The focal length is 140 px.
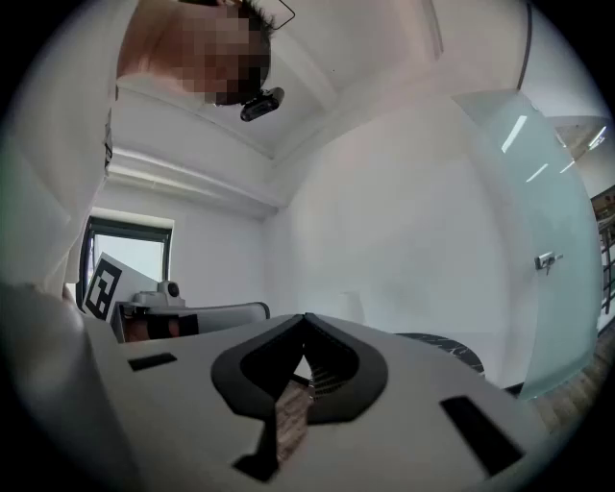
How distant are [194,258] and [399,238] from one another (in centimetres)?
170.3

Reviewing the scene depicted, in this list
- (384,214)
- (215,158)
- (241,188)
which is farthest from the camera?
(215,158)

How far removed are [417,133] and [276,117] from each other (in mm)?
1706

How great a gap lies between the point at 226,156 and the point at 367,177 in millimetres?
1634

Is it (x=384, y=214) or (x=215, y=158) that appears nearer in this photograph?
(x=384, y=214)

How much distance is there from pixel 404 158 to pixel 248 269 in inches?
71.49

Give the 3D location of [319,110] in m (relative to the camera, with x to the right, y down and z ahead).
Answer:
(0.139, -1.746, 1.508)

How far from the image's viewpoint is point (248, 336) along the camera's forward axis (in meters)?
0.07

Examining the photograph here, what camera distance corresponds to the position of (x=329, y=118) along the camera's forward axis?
1398 millimetres

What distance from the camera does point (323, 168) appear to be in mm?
1361

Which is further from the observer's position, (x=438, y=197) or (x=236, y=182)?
(x=236, y=182)

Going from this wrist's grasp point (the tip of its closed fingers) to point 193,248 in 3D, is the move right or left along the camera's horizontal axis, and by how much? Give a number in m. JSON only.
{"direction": "left", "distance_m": 1.053}

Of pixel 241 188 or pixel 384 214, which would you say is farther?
pixel 241 188

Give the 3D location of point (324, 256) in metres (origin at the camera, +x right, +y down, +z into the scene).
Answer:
(0.136, 0.107, 1.269)

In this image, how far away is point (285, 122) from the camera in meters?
1.66

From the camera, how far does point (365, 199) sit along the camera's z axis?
109.5 cm

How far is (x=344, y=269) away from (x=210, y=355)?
116.6 centimetres

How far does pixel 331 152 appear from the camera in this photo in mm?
1330

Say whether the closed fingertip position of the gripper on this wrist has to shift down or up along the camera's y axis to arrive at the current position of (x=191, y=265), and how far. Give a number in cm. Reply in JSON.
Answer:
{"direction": "down", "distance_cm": 14.3}

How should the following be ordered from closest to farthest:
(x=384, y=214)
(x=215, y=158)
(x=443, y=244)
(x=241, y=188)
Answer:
1. (x=443, y=244)
2. (x=384, y=214)
3. (x=241, y=188)
4. (x=215, y=158)

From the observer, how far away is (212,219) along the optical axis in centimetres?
131.4

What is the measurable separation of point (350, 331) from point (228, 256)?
5.134 ft

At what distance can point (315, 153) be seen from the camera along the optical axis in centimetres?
144.8

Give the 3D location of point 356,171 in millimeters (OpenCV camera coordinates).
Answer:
(410, -631, 1155)

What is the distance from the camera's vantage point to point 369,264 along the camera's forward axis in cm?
104.2

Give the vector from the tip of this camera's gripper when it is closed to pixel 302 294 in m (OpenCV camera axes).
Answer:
(-0.059, 0.442, 1.265)

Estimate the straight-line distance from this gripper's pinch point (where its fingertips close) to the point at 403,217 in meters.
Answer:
1.09
